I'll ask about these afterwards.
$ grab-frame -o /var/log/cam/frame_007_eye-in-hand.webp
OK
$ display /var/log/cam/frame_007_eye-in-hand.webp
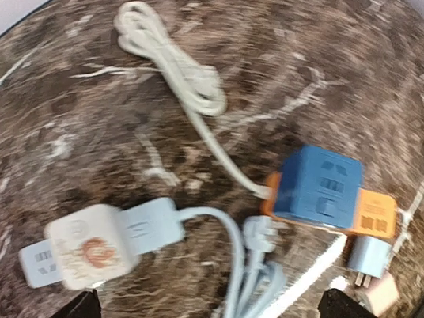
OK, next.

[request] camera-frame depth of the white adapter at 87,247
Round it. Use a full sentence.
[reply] The z-distance from the camera to the white adapter at 87,247 is 18cm.
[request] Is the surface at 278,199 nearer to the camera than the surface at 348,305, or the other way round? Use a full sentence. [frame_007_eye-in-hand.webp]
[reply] Looking at the surface at 348,305 and the surface at 278,199, the camera sits closer to the surface at 348,305.
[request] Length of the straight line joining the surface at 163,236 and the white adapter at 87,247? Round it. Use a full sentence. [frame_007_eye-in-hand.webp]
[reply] The surface at 163,236 and the white adapter at 87,247 are 8cm apart.
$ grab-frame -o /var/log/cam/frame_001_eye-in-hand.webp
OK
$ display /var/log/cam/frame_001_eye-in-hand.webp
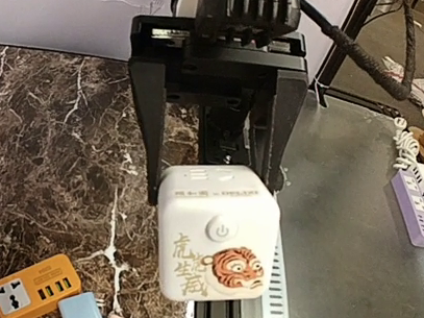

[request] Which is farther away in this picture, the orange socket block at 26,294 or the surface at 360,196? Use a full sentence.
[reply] From the camera's viewpoint, the farther of the orange socket block at 26,294 and the surface at 360,196 is the surface at 360,196.
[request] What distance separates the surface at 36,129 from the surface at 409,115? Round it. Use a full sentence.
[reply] The Euclidean distance from the surface at 36,129 to the surface at 409,115 measures 275cm.
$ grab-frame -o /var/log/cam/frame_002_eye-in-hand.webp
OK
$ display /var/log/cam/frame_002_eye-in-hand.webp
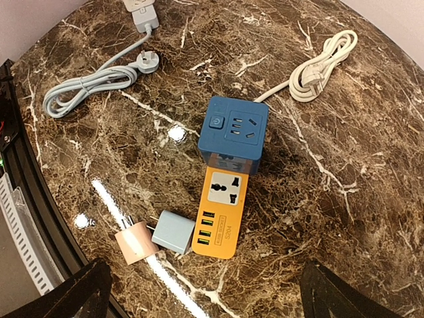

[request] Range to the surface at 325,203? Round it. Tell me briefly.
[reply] The depth of the surface at 325,203 is 27cm.
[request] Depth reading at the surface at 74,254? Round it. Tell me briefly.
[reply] The surface at 74,254 sits 27cm from the camera.
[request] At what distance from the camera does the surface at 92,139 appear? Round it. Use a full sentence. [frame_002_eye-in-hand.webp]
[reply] The z-distance from the camera to the surface at 92,139 is 32cm.
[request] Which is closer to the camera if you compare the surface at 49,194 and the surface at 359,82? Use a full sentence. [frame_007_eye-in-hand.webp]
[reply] Looking at the surface at 49,194 and the surface at 359,82, the camera sits closer to the surface at 49,194.
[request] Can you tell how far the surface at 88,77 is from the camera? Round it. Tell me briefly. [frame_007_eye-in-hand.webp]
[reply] The surface at 88,77 lies at roughly 30cm from the camera.
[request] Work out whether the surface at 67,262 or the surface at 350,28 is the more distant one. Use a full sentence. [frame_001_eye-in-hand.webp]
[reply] From the camera's viewpoint, the farther of the surface at 67,262 and the surface at 350,28 is the surface at 350,28.
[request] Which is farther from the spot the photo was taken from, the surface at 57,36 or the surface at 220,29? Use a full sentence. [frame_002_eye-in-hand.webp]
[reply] Given the surface at 57,36 and the surface at 220,29, the farther one from the lens is the surface at 57,36.
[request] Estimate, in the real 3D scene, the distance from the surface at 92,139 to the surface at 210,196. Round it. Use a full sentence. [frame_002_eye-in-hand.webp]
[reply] The surface at 92,139 and the surface at 210,196 sit about 21cm from each other.
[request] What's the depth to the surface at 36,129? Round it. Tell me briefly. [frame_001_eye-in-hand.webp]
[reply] From the lens, the surface at 36,129 is about 51cm away.
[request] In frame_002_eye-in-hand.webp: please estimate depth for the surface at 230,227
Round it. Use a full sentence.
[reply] Along the camera's viewing axis, the surface at 230,227 is 24cm out.
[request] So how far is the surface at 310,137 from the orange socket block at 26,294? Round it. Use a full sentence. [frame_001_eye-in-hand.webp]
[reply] The orange socket block at 26,294 lies at a distance from the surface at 310,137 of about 57cm.
